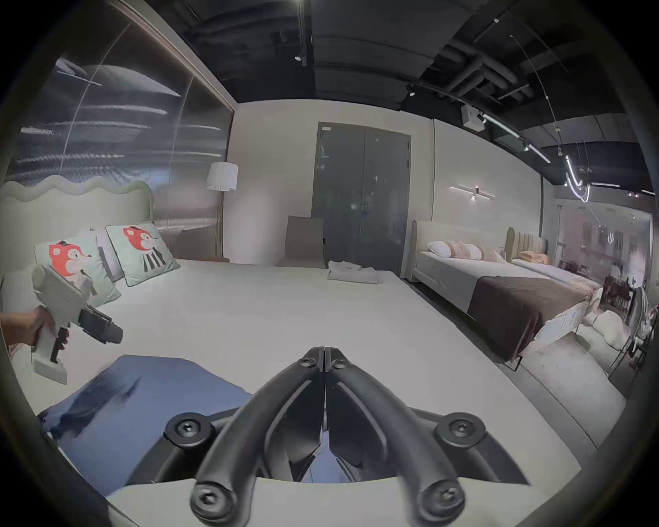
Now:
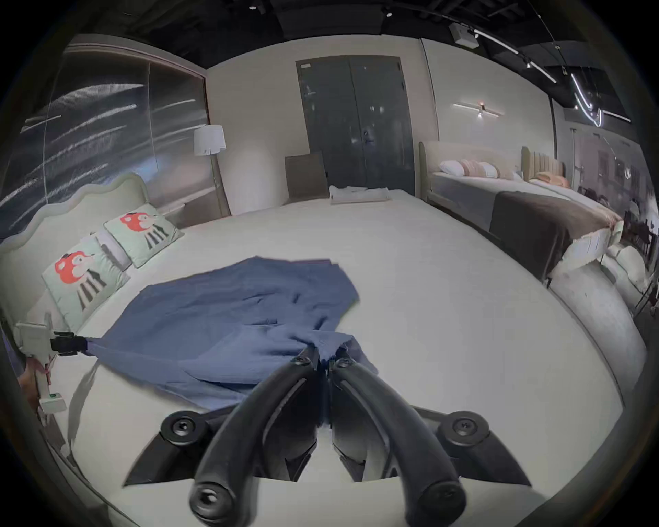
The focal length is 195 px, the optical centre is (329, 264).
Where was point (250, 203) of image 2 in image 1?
[244, 248]
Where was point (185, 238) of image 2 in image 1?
[181, 272]
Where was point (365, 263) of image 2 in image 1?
[358, 351]
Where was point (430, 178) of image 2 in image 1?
[418, 257]
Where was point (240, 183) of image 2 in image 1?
[239, 224]
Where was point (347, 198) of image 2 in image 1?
[343, 275]
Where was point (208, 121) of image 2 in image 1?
[226, 154]
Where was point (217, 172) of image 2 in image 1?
[220, 206]
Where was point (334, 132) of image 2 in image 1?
[337, 198]
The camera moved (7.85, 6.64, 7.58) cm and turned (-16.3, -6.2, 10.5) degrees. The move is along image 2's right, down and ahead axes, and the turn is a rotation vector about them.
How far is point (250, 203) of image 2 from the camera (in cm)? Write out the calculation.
Same point in image 1: (244, 248)
Lens distortion: too large to triangulate
Estimated depth: about 261.2 cm
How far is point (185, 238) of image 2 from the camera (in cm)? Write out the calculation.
Same point in image 1: (181, 272)
Lens distortion: too large to triangulate
Estimated depth: about 93.8 cm
